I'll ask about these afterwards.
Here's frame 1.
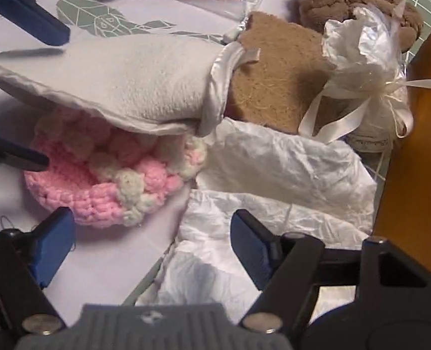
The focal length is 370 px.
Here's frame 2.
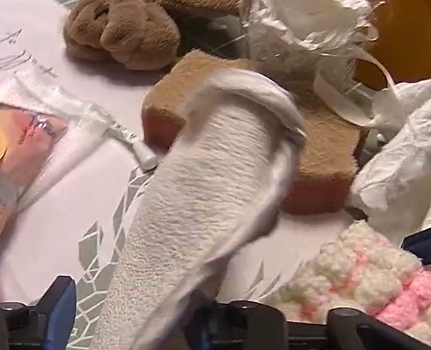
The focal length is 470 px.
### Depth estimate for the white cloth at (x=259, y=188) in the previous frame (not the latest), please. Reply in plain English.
8.0 inches or so.

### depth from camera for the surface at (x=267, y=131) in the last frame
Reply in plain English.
Its depth is about 5.2 inches.

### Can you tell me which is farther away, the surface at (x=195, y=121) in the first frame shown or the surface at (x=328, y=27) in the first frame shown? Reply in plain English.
The surface at (x=328, y=27) in the first frame shown is further away.

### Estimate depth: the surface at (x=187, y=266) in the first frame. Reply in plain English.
7.2 inches or so.

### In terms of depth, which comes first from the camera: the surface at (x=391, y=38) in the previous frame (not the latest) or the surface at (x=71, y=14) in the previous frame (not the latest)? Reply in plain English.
The surface at (x=391, y=38) in the previous frame (not the latest), by the look of it.

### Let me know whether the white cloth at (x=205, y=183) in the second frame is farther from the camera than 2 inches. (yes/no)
Yes

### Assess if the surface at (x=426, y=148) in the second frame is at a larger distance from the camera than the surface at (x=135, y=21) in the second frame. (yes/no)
No

